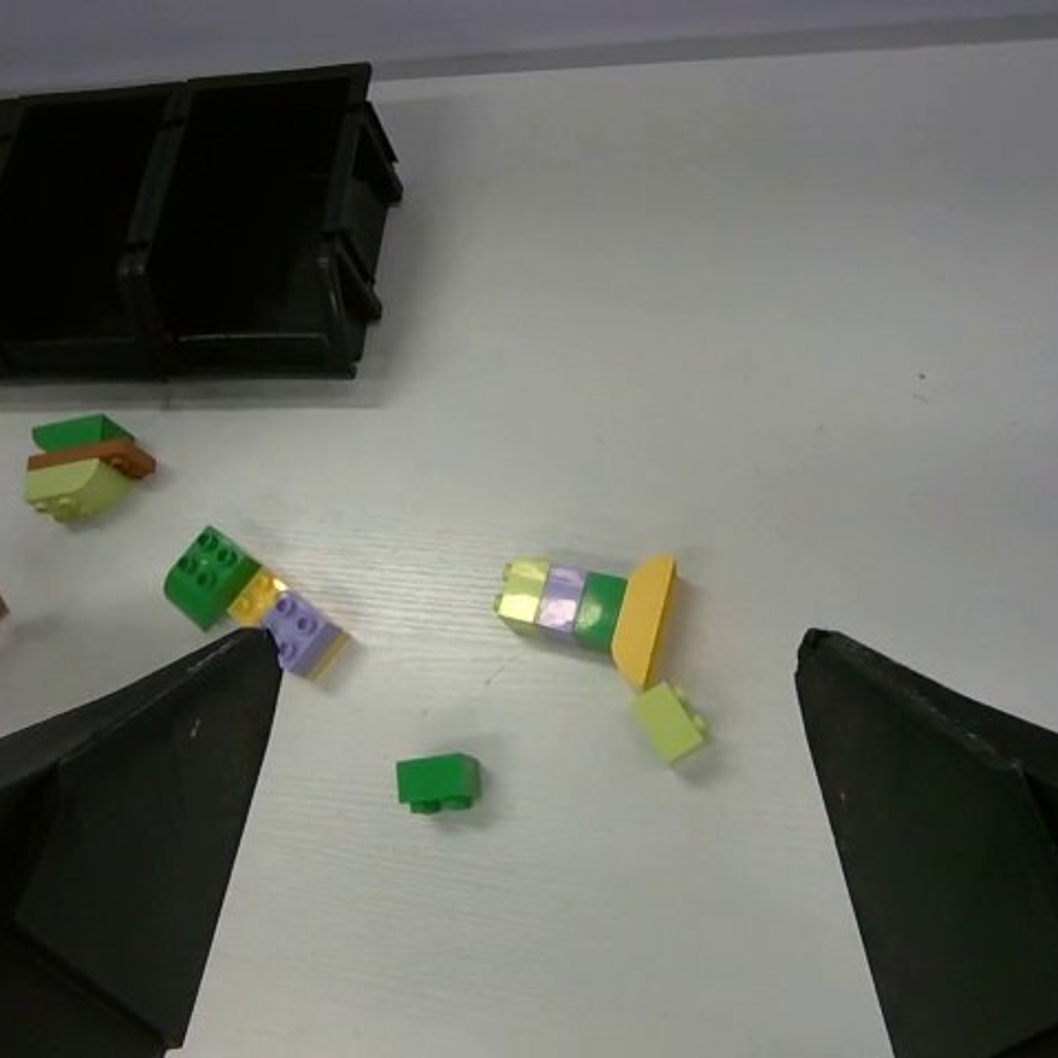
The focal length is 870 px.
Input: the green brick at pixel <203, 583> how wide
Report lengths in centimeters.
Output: approx. 4.7 centimeters
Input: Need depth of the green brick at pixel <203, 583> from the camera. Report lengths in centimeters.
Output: approx. 45.7 centimeters
